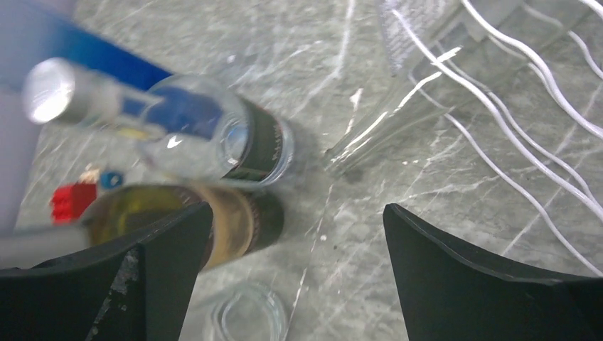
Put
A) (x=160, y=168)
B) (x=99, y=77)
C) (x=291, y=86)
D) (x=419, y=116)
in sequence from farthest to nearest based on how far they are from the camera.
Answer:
(x=291, y=86), (x=419, y=116), (x=160, y=168), (x=99, y=77)

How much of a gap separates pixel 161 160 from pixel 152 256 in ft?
0.56

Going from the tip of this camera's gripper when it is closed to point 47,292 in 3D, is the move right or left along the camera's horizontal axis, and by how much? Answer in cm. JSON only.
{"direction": "left", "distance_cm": 4.3}

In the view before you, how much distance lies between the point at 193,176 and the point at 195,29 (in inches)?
10.64

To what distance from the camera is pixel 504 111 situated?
0.985 ft

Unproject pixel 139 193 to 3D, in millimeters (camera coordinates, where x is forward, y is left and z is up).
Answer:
(196, 107, -16)

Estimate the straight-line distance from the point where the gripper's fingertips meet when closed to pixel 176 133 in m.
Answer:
0.13

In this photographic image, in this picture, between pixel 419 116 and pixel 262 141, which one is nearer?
pixel 262 141

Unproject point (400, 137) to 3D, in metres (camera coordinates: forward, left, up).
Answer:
(0.331, -0.100, 0.034)

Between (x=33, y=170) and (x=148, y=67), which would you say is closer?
(x=148, y=67)

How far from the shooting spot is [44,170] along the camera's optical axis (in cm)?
50.6

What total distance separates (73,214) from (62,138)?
18.3 centimetres

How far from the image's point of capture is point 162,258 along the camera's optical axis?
100 millimetres

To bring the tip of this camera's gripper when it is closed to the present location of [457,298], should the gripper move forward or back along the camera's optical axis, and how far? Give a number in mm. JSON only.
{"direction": "back", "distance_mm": 75}

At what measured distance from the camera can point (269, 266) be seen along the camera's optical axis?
36.8cm

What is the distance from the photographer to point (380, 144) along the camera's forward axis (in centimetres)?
33.6

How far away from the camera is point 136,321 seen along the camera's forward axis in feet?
0.28

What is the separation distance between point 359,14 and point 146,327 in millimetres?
363

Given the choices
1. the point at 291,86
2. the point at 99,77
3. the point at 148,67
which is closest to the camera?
the point at 99,77

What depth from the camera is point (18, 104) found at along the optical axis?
1.663ft

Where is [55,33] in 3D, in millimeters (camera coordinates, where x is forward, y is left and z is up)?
(209, 172, 93)

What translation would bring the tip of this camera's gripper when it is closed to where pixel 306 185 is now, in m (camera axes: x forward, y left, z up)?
(0.211, -0.005, 0.000)

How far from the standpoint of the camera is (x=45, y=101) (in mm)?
157

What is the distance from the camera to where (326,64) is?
363mm

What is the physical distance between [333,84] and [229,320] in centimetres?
31.3

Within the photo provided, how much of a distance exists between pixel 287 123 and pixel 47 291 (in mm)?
326

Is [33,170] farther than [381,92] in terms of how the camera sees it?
Yes
